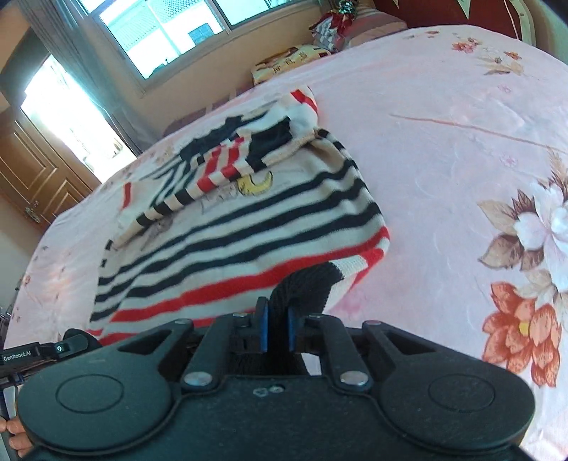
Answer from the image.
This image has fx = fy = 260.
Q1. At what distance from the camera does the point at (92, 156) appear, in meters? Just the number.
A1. 3.071

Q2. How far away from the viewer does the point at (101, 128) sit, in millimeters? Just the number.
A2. 2792

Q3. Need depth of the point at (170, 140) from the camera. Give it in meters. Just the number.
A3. 0.663

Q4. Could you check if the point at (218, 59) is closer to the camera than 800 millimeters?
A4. no

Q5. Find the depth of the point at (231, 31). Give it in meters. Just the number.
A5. 1.497

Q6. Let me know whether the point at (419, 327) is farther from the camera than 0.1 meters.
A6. yes

